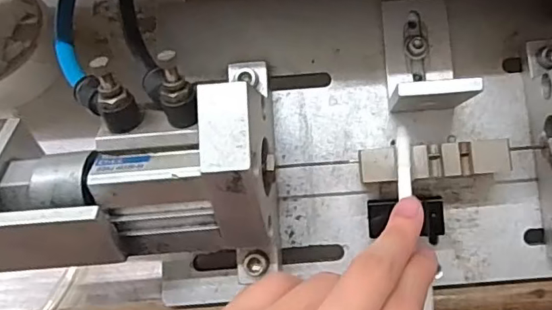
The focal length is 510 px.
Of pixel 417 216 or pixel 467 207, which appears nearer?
pixel 417 216

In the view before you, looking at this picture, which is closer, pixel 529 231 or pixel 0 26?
pixel 529 231

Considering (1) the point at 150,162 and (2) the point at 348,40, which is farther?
(2) the point at 348,40

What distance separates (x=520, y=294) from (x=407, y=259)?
97mm

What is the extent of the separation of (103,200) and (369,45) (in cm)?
14.9

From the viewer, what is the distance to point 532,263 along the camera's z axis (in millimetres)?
252

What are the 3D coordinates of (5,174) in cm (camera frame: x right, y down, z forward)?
(-12.0, 0.7, 25.3)

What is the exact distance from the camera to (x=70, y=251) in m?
0.237

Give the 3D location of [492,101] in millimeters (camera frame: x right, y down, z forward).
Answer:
(116, -28, 256)

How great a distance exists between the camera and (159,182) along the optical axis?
21.6 centimetres

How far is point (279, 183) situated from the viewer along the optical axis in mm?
272

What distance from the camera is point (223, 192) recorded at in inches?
8.53

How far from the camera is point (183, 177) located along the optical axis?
0.214 meters

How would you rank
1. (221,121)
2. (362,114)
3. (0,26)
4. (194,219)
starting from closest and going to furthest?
(221,121)
(194,219)
(362,114)
(0,26)

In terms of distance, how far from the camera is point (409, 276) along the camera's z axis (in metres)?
0.197

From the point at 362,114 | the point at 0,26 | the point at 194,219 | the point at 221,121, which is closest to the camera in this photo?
the point at 221,121

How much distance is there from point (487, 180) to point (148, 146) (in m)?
0.167

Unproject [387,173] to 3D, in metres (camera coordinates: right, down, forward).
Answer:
(0.053, 0.008, 0.233)

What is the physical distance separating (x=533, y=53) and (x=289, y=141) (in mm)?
135

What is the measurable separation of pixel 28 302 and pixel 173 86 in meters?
0.170

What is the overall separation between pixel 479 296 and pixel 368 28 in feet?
0.496

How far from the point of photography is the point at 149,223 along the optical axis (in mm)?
238

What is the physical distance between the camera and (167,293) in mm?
280
